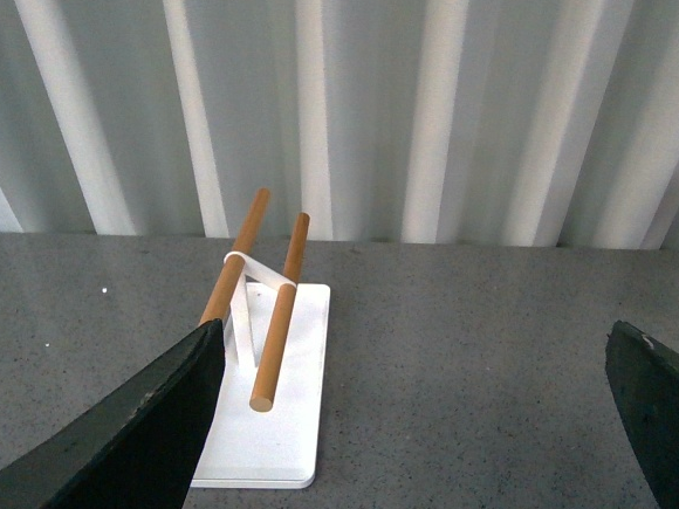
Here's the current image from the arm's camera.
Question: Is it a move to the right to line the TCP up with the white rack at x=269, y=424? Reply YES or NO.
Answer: NO.

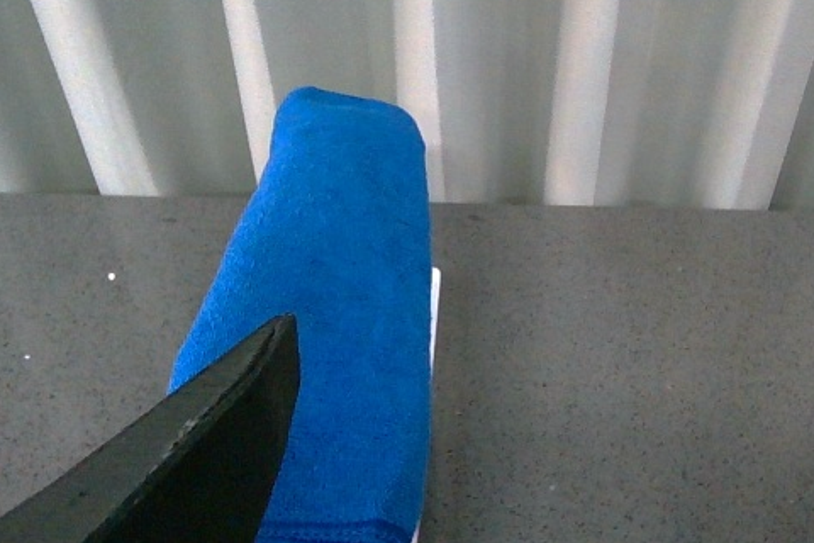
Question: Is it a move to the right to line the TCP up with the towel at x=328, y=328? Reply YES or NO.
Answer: NO.

